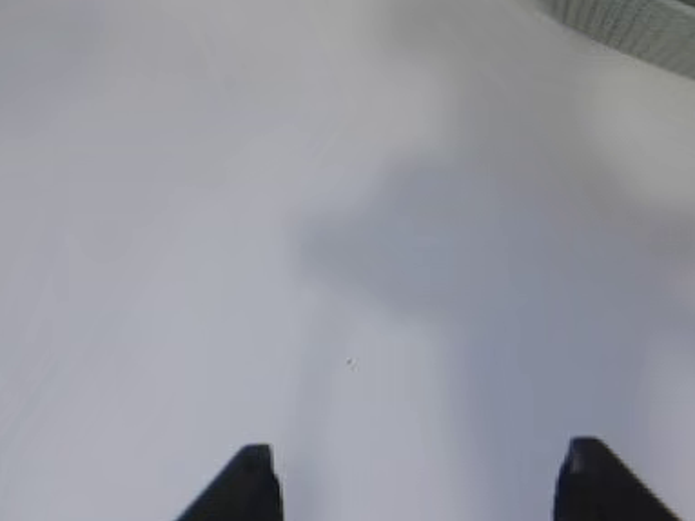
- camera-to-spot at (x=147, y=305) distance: 38.4 centimeters.
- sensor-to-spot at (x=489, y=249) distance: 37.9 centimeters.
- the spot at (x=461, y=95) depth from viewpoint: 39.2 centimeters.
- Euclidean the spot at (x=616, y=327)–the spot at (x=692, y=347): 3.3 centimeters.
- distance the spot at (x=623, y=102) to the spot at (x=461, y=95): 7.1 centimeters.
